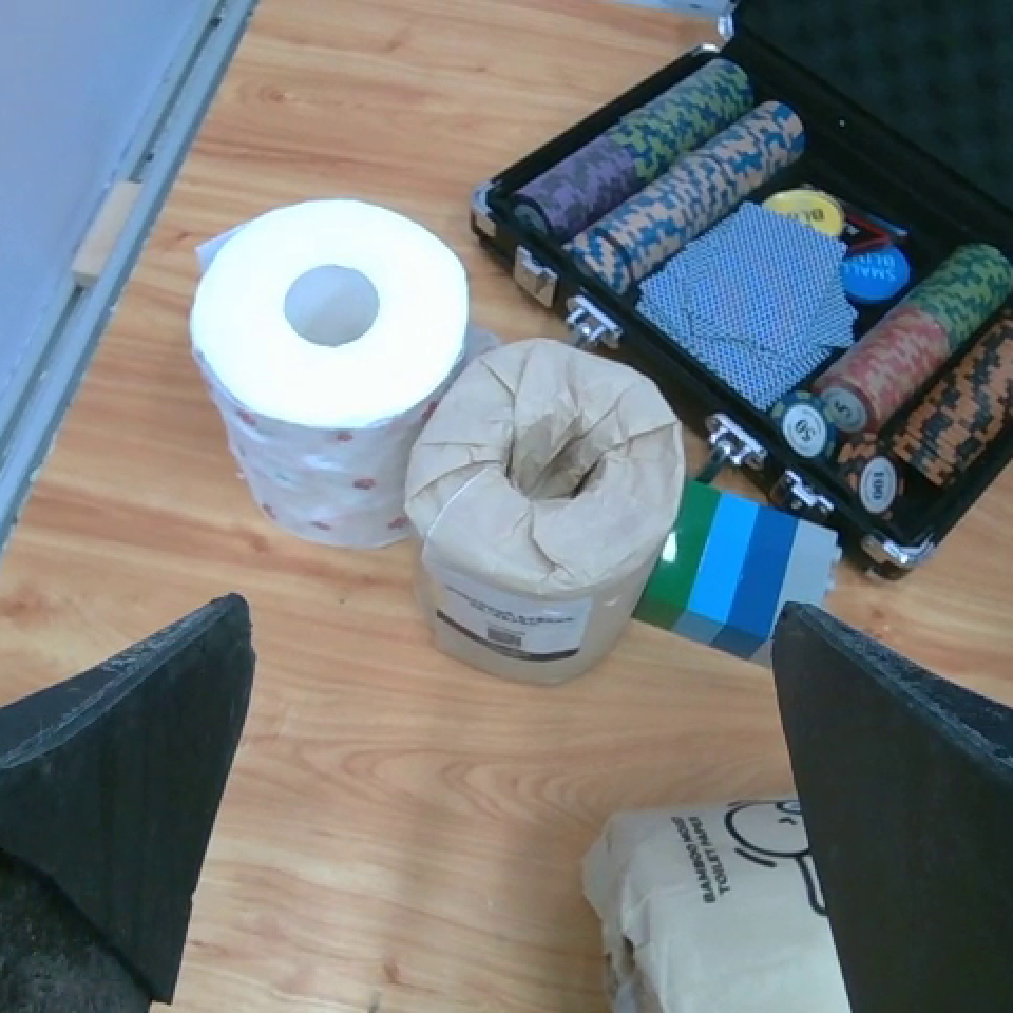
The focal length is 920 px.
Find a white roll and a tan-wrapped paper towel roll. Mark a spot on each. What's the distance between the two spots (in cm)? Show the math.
White roll: pixel (328, 326), depth ≈ 36.8 cm
Tan-wrapped paper towel roll: pixel (545, 475), depth ≈ 35.5 cm
Difference across the image ≈ 10.6 cm
Depth difference = 36.8 - 35.5 = 1.3 cm
Straight-line distance = √(difference across the image² + depth difference²) = √(10.6² + 1.3²) = 10.7 cm
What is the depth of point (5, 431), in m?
0.501
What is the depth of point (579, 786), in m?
0.395
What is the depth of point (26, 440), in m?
0.467
